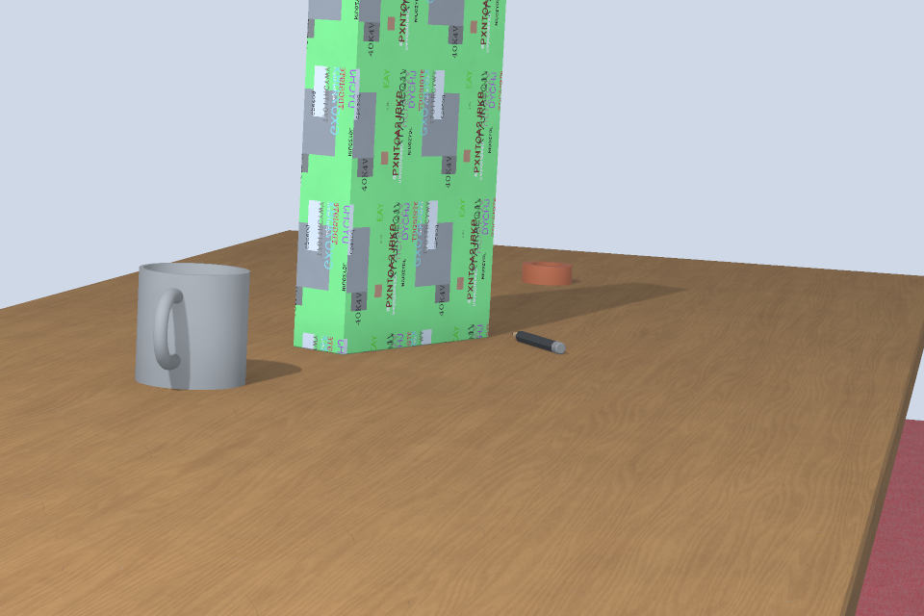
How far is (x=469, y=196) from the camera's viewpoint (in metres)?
2.044

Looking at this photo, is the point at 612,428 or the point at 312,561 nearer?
the point at 312,561

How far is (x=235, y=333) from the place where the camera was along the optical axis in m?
1.745

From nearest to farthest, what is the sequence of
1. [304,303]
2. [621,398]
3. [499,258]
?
[621,398] < [304,303] < [499,258]

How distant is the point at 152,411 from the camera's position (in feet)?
5.364

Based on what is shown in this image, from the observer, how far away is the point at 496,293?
241.7 cm

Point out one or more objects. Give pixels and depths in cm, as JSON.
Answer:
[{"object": "mug", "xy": [192, 325], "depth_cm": 172.7}]

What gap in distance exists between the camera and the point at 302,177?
1954mm

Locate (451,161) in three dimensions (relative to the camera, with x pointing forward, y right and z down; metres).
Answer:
(2.021, -0.008, -0.120)

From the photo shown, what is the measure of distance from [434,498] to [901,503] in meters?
4.107

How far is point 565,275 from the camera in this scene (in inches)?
99.00

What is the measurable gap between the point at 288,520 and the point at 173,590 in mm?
174

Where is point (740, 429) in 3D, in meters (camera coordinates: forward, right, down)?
(1.685, 0.189, 0.083)

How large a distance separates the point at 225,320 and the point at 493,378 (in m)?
0.229

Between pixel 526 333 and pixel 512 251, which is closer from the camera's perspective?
pixel 526 333

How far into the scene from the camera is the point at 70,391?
1.699m

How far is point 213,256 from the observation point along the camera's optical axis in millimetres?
2617

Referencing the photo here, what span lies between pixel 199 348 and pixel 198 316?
0.076 ft
